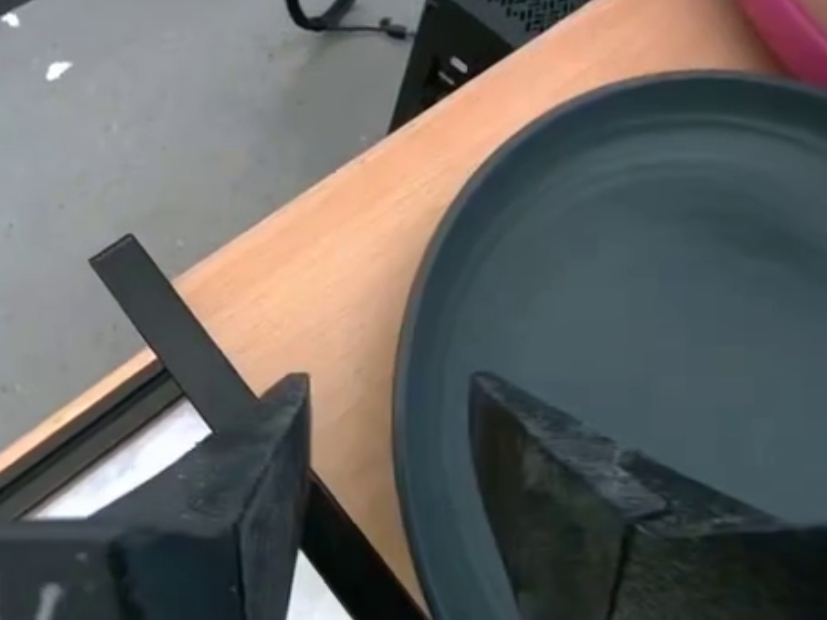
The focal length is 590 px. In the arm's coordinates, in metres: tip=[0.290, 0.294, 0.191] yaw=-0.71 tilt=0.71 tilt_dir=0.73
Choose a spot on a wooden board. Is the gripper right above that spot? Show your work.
Wooden board: at (296, 294)
Where the gripper would land: (360, 439)
Gap right in the picture ≈ -0.018 m
Gap up in the picture ≈ 0.039 m
Picture right, in the arm's axes = (cos(yaw), sin(yaw)) = (cos(-0.71), sin(-0.71)) = (0.758, -0.652)
Picture up, in the arm's axes = (-sin(yaw), cos(yaw)) = (0.652, 0.758)
Move = gap right · picture right + gap up · picture up = -0.018 · (0.758, -0.652) + 0.039 · (0.652, 0.758) = (0.012, 0.041) m
Goal = tip + move = (0.290, 0.294) + (0.012, 0.041) = (0.302, 0.335) m
Distance to move = √(0.012² + 0.041²) = 0.043 m
Lined up (within 0.02 m)? 0.043 ≥ 0.02, so no
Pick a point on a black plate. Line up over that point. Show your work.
Black plate: at (670, 270)
Where the gripper would land: (360, 439)
Gap right in the picture ≈ 0.093 m
Gap up in the picture ≈ 0.050 m
Picture right, in the arm's axes = (cos(yaw), sin(yaw)) = (cos(-0.71), sin(-0.71)) = (0.758, -0.652)
Picture up, in the arm's axes = (-sin(yaw), cos(yaw)) = (0.652, 0.758)
Move = gap right · picture right + gap up · picture up = 0.093 · (0.758, -0.652) + 0.050 · (0.652, 0.758) = (0.103, -0.023) m
Goal = tip + move = (0.290, 0.294) + (0.103, -0.023) = (0.393, 0.271) m
Distance to move = √(0.103² + (-0.023)²) = 0.106 m
Lined up before moving (within 0.02 m)? 0.106 ≥ 0.02, so no
